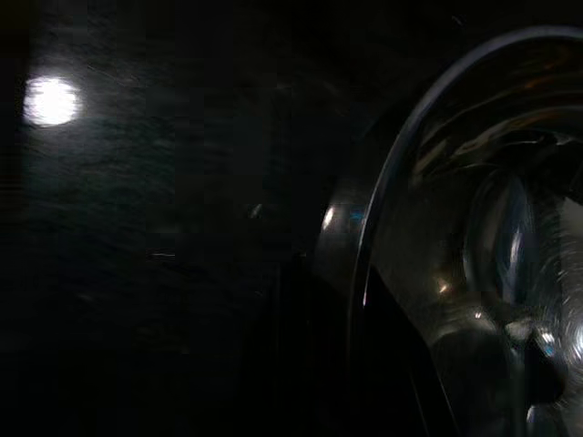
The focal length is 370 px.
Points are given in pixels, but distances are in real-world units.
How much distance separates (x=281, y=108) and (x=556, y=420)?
179mm

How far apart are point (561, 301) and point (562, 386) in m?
0.04

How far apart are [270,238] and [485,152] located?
0.308ft

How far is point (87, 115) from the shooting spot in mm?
151

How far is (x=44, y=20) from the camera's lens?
151 mm

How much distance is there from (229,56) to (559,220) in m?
0.16

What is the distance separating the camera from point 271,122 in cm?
17.1

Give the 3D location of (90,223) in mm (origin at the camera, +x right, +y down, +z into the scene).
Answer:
(-81, 5, 146)

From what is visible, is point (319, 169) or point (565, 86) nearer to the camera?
point (565, 86)

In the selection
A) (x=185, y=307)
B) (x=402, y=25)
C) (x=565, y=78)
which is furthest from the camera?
(x=402, y=25)

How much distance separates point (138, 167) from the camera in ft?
0.50

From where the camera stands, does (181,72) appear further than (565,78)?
Yes

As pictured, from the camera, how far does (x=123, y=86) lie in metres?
0.16

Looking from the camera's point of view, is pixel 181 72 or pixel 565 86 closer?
pixel 565 86

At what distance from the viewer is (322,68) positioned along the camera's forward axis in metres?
0.18

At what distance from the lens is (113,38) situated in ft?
0.52

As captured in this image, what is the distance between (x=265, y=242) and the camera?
16.4 centimetres

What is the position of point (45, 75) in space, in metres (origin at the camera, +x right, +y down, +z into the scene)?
(-0.100, -0.055, 0.148)

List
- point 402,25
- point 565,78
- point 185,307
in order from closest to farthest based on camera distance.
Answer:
1. point 565,78
2. point 185,307
3. point 402,25

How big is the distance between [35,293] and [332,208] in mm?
123

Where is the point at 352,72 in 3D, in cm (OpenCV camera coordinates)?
(3.0, -6.9, 18.5)

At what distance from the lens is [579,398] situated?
152mm
